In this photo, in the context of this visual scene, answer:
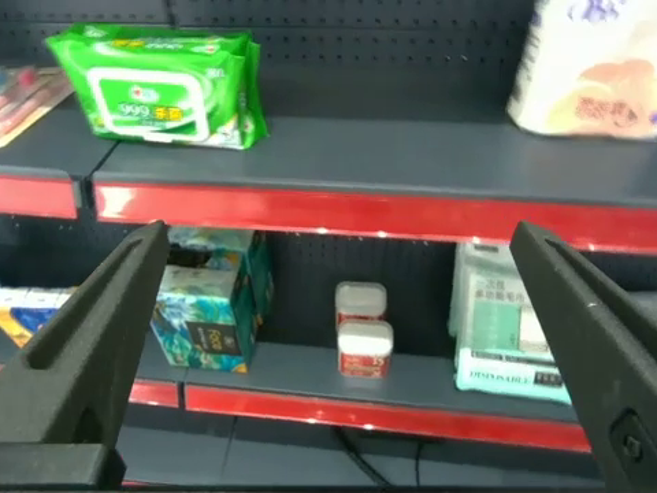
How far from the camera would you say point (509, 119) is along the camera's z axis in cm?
52.0

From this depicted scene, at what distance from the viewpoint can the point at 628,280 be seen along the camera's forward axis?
0.867m

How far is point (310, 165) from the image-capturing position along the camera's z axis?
454 millimetres

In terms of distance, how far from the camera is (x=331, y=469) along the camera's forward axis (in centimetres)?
100.6

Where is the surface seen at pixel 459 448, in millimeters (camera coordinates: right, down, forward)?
(297, 463, 1033)

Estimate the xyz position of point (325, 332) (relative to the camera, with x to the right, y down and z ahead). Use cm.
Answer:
(-0.7, 15.4, 80.3)

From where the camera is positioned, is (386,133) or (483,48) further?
(483,48)

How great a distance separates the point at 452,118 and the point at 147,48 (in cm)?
33.5

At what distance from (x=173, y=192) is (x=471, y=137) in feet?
1.042

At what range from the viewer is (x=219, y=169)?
0.452 metres

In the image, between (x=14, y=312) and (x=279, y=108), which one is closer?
(x=279, y=108)

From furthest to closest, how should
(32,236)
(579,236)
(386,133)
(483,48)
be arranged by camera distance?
1. (32,236)
2. (483,48)
3. (386,133)
4. (579,236)

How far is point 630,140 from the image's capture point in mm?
475

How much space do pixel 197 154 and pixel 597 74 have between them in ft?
1.335

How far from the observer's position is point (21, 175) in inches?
18.21

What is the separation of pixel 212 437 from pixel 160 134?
81.8cm

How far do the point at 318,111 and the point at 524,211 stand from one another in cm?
26.9

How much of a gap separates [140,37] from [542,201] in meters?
0.421

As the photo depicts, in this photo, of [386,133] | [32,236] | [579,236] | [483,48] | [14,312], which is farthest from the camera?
[32,236]

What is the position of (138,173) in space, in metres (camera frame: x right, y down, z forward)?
(-0.193, -0.074, 0.449)

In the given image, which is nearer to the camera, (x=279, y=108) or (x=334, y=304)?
(x=279, y=108)

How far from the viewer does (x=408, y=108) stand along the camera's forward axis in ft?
1.799

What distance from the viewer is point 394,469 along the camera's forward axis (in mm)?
1003
